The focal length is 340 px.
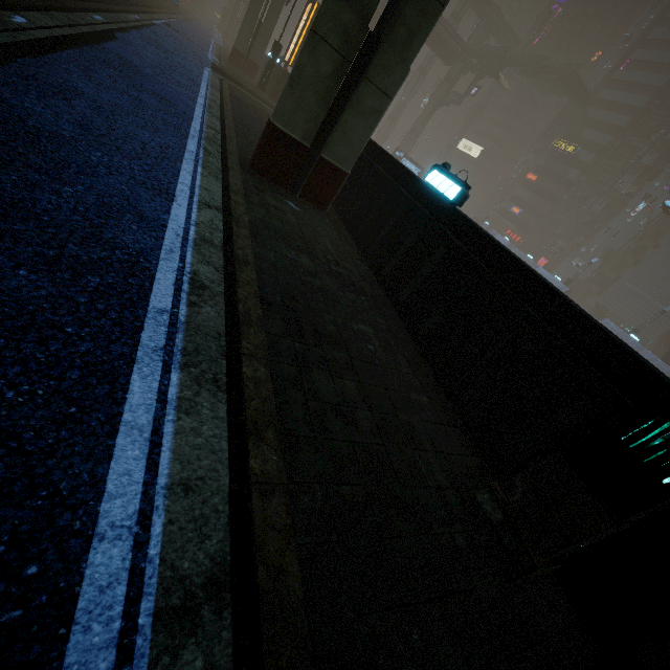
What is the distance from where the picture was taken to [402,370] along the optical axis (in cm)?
480

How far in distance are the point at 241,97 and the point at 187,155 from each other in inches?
490

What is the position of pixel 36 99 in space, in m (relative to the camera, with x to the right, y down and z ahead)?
(-4.02, -3.16, 4.51)

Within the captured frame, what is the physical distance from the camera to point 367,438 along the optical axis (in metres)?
3.32

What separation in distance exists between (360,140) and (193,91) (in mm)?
6559

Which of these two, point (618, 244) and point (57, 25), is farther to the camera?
point (618, 244)

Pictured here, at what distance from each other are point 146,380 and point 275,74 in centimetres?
2764

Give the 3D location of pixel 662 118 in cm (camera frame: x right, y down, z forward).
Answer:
(4810, -3178, 4925)

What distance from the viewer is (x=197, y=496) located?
2.04 m

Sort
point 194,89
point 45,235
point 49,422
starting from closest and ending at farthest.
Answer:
point 49,422 → point 45,235 → point 194,89

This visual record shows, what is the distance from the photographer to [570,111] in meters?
61.8

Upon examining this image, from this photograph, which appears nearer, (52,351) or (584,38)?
(52,351)

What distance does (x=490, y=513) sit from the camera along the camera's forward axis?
131 inches

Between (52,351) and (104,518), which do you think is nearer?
(104,518)

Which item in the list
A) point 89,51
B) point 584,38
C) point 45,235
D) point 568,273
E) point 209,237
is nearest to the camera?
point 45,235

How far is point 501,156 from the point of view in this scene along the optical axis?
78062 millimetres

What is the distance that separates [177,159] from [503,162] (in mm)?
92936

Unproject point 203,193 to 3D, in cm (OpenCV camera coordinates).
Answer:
(-211, -228, 538)

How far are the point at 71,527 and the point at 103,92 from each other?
24.9 ft

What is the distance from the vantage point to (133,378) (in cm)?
237

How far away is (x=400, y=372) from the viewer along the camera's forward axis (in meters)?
4.72

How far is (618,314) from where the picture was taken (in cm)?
4766

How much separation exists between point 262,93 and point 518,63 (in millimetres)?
51407
